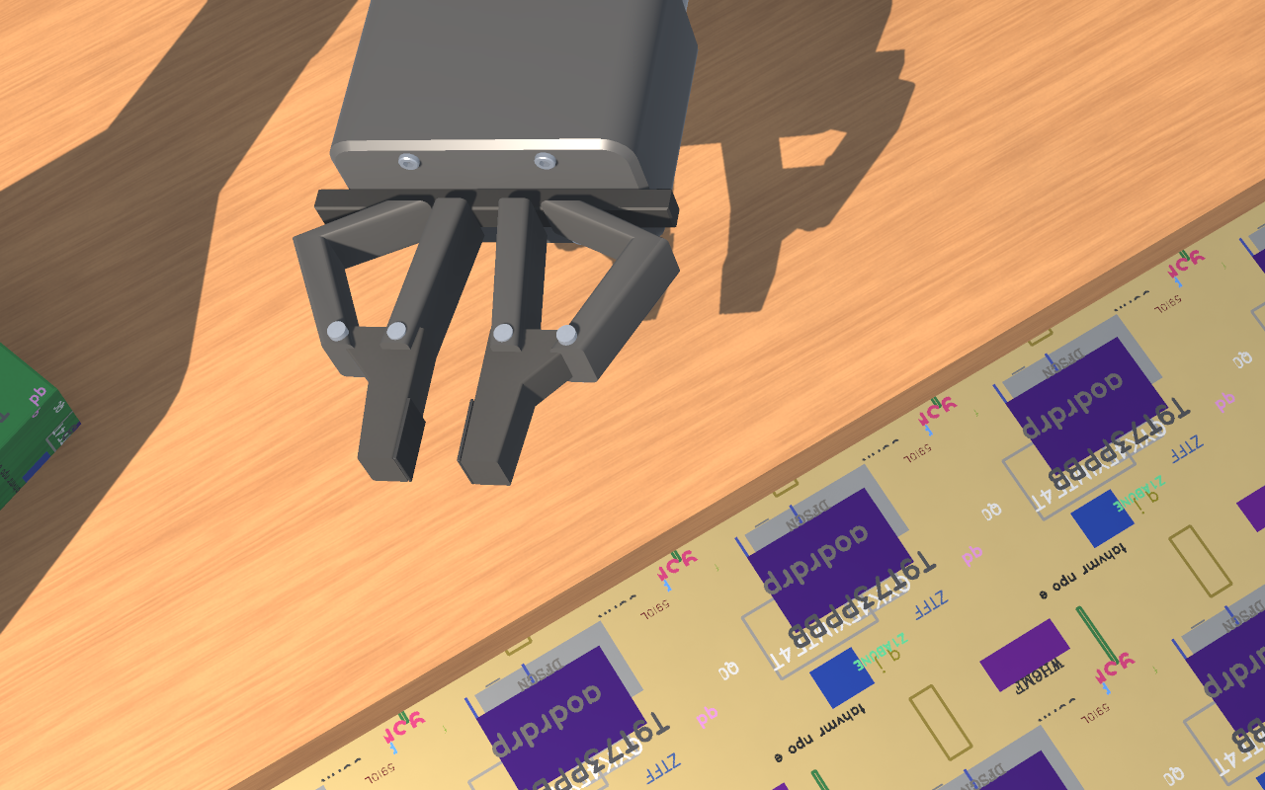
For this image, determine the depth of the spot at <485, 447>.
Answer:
about 20.5 inches
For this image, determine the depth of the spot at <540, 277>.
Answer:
about 21.7 inches
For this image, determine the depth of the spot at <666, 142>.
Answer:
about 22.2 inches
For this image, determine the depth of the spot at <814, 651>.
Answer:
about 62.4 inches
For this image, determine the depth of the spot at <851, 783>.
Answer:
about 61.2 inches
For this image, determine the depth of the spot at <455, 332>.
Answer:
about 25.4 inches
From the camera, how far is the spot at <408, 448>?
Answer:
about 20.9 inches
